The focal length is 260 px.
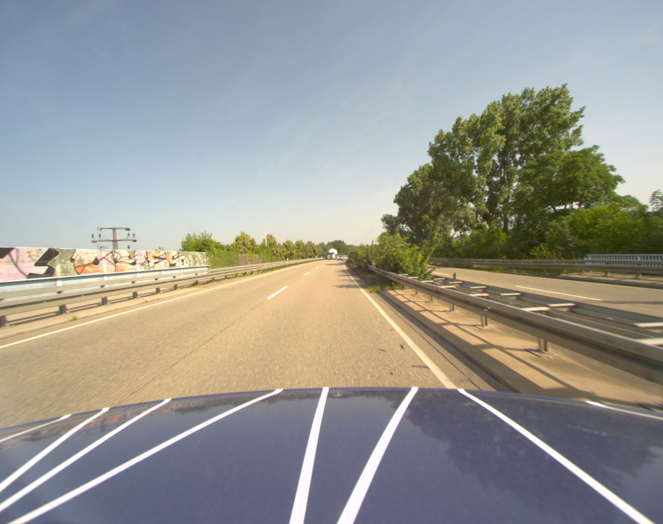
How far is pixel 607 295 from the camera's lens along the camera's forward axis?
34.3 ft

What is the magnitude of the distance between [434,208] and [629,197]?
5276 cm

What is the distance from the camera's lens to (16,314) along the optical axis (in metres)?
5.88

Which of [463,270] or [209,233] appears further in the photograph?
[463,270]

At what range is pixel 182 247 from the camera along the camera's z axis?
23370 millimetres

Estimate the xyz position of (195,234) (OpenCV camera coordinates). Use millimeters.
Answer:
(-12852, -2635, 24348)

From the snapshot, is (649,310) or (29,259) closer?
(649,310)

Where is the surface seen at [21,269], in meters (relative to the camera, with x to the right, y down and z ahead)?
(-10.34, 0.26, 8.54)

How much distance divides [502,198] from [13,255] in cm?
4408

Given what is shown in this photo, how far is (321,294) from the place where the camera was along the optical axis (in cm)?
1137

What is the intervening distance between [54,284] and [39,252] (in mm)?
1264

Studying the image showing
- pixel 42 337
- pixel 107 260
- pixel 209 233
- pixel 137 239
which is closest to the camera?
pixel 42 337

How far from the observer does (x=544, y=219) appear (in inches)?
977

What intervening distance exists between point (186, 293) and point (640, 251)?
24352 millimetres

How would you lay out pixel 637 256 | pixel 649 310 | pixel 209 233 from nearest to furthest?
pixel 649 310, pixel 637 256, pixel 209 233

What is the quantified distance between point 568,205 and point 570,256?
25.9 feet

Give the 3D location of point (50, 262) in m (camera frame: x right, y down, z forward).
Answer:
(-10.32, 0.02, 9.41)

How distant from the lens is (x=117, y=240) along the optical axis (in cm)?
4039

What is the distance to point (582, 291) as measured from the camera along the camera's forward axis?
11668 millimetres

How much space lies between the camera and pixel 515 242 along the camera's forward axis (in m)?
26.6

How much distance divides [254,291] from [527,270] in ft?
60.5

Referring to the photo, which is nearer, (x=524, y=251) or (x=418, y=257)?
(x=418, y=257)

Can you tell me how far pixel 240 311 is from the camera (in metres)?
8.09
